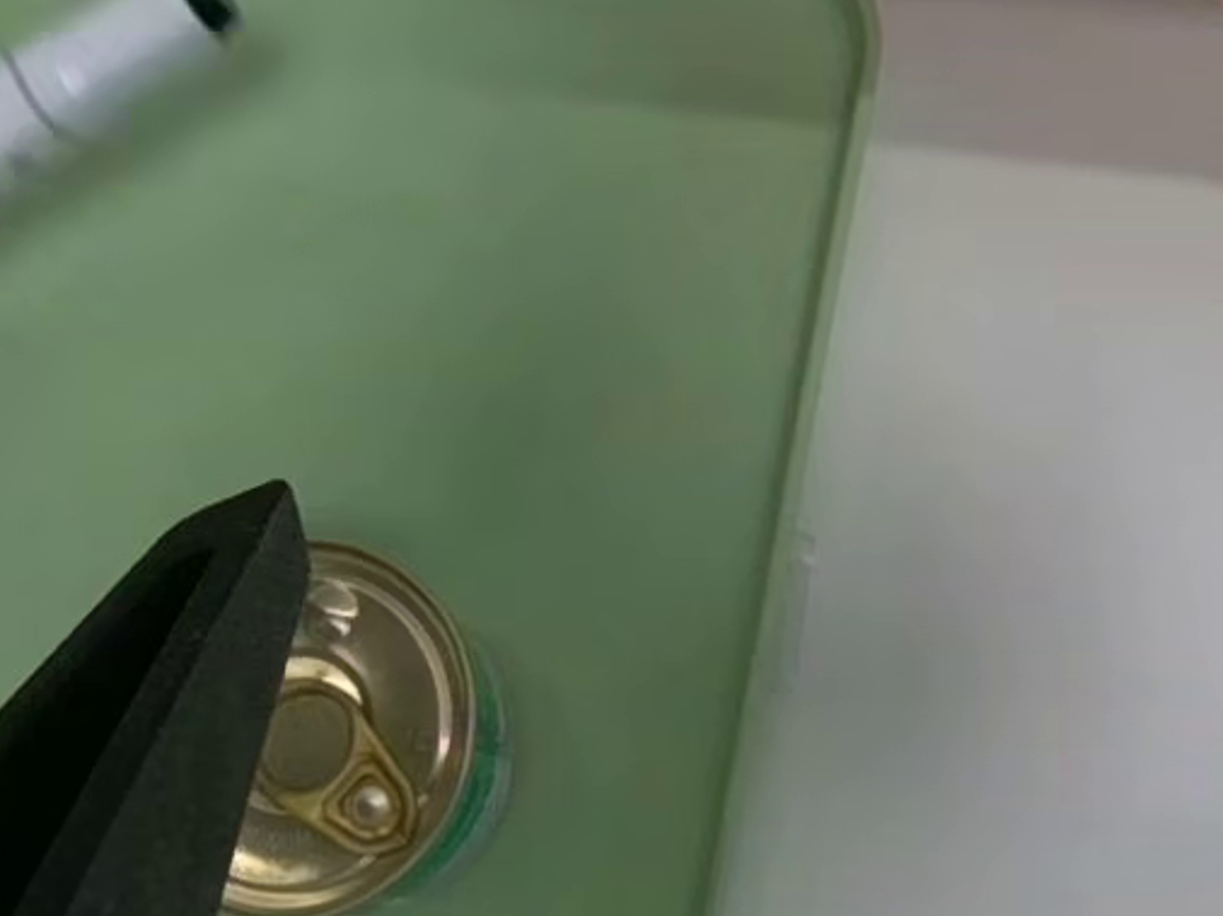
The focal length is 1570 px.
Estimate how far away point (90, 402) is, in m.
0.324
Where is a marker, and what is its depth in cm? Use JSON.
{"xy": [56, 93], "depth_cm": 29.0}
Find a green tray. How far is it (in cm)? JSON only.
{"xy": [421, 286], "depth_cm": 32.3}
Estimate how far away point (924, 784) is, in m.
0.291
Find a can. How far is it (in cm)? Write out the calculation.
Location: (378, 789)
Edges: (347, 912), (427, 593)
Apparent size = sqrt((427 - 347)**2 + (912 - 593)**2) = 329 px
Actual size ~ 5.5 cm
Distance from the camera = focal length * actual size / apparent size = 1570 * 5.5 / 329 = 26.2 cm
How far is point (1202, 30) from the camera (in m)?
0.322
